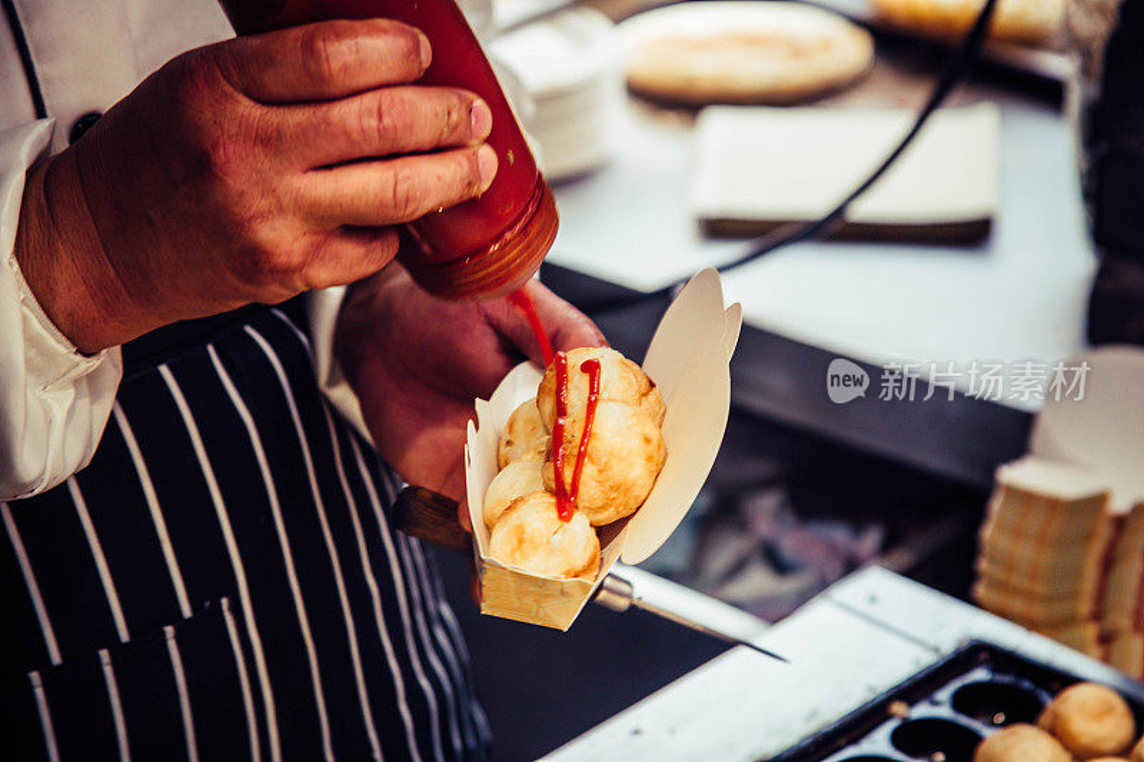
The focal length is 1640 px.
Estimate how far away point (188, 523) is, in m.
0.72
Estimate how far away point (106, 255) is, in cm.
58.6
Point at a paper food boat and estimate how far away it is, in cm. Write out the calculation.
Pixel: (677, 485)
Endpoints: (488, 614), (740, 308)
Span in the image = sqrt((740 - 488)^2 + (614 - 308)^2) = 396 px
Real span ≈ 15.0 cm
Depth = focal length * real span / span in the image = 1640 * 15.0 / 396 = 62.1 cm
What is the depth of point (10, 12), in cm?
64.8
